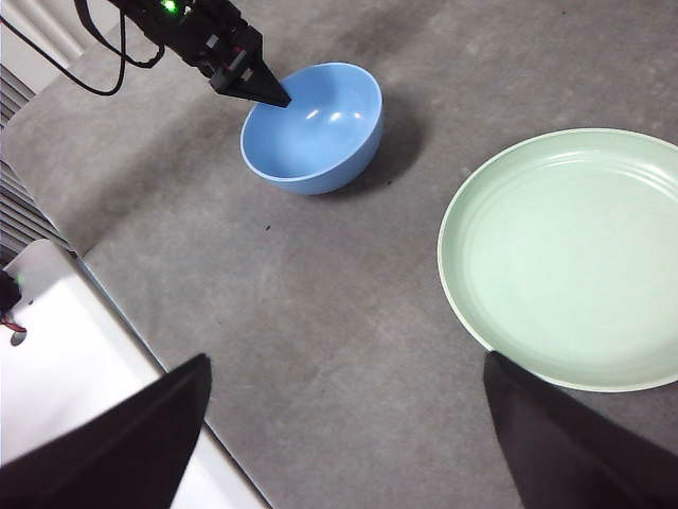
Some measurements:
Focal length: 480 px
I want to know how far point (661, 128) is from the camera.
Looking through the camera, point (661, 128) is about 37.5 centimetres away.

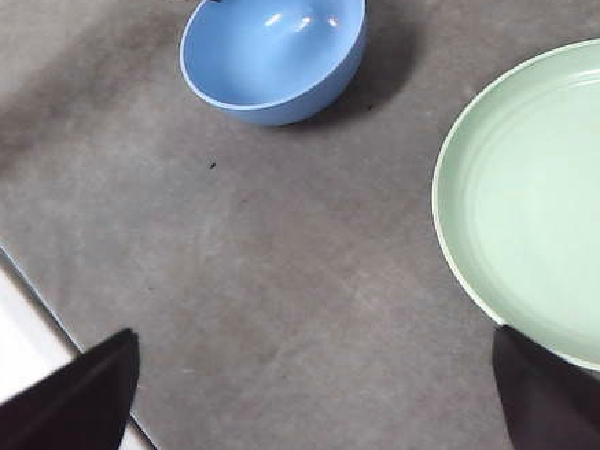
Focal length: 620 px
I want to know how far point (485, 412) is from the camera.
Looking through the camera, point (485, 412) is about 32.5 centimetres away.

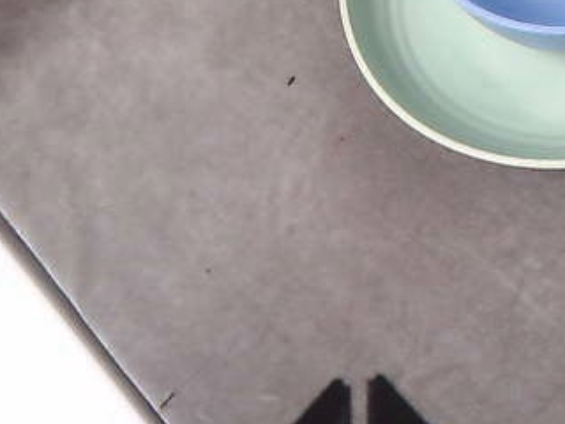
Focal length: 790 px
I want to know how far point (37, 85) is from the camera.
Looking through the camera, point (37, 85) is about 45.2 centimetres away.

